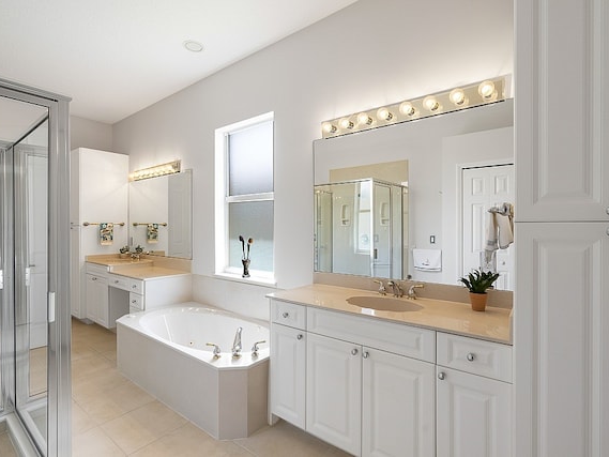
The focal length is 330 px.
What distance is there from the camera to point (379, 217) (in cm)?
231

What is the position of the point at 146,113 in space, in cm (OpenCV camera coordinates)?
(-211, -152, 448)

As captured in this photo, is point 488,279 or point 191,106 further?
point 191,106

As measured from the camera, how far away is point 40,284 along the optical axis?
6.07ft

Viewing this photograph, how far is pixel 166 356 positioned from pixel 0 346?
99 centimetres

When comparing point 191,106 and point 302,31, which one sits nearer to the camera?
point 302,31

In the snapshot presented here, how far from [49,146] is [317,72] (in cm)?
186

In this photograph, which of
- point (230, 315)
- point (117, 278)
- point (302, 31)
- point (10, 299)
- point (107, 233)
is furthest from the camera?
point (107, 233)

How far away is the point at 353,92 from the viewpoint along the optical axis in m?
2.44

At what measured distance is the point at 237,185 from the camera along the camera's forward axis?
140 inches

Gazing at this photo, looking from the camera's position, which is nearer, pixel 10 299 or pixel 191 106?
pixel 10 299

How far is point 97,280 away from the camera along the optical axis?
416 cm

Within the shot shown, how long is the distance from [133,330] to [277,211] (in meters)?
1.59

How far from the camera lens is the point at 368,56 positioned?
2.35 meters

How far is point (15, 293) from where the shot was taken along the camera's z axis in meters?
2.14

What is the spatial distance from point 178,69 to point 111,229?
248 centimetres

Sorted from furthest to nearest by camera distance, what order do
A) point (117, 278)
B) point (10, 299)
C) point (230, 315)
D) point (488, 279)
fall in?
1. point (117, 278)
2. point (230, 315)
3. point (10, 299)
4. point (488, 279)

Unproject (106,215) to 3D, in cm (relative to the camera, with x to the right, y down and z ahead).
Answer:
(-271, -18, 463)

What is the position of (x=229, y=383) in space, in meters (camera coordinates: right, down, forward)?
(-0.47, 0.97, 2.10)

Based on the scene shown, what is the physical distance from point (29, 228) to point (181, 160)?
2154 mm

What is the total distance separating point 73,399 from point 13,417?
0.51 metres

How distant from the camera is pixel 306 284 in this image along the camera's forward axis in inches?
107

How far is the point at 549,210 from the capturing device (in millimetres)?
1137
